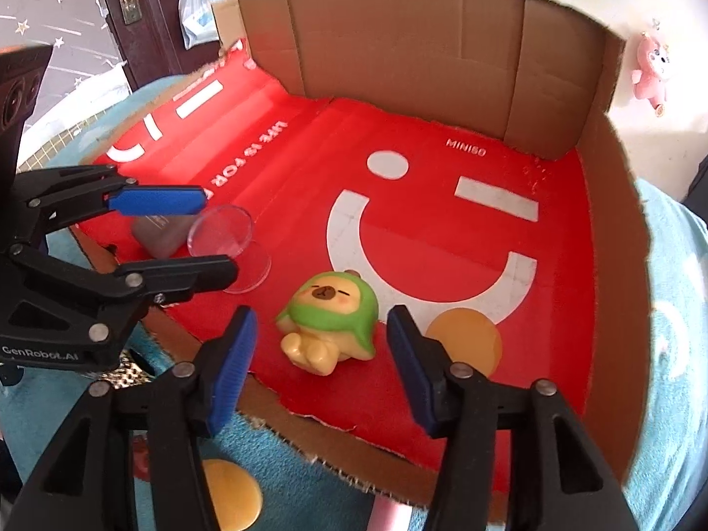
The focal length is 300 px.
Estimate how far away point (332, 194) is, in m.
0.21
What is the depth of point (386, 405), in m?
0.12
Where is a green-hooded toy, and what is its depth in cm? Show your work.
Position in the image: (329, 321)
Edges: (282, 339), (377, 305)
Size in the image = √((377 - 282)² + (339 - 305)²) = 101 px
True size ≈ 4.2 cm
Distance = focal length · true size / size in the image = 300 · 4.2 / 101 = 12.5 cm
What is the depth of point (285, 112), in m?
0.30
